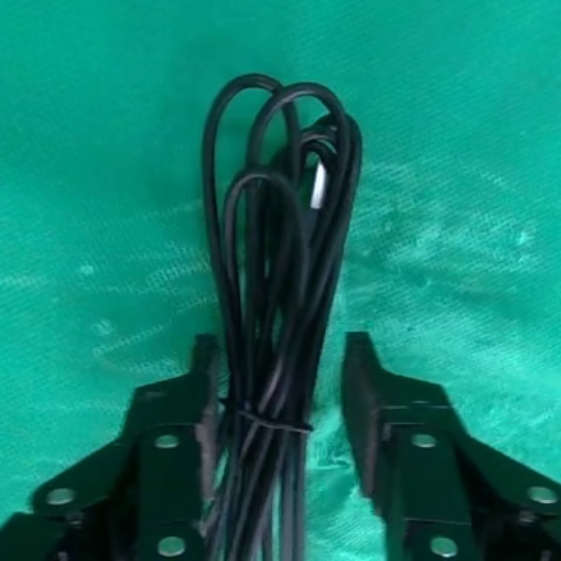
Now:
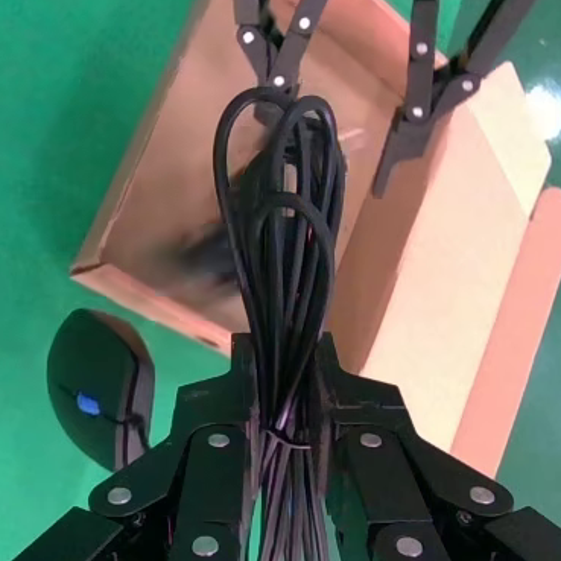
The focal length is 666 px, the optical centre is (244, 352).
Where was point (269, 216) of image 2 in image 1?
moved
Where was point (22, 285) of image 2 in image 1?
out of view
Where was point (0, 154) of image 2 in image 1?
out of view
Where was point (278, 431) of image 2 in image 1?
moved
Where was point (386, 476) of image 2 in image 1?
on the gripper
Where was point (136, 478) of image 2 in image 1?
on the gripper
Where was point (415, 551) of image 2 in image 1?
on the gripper
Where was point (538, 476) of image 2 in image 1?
out of view
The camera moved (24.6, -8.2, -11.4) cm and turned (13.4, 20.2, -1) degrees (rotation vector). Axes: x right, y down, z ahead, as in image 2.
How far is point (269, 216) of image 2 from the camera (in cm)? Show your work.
In image 1: it moved, so can't triangulate
Estimated depth: about 14.1 cm
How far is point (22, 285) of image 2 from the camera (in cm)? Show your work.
In image 1: out of view, so can't triangulate
Estimated depth: about 36.1 cm
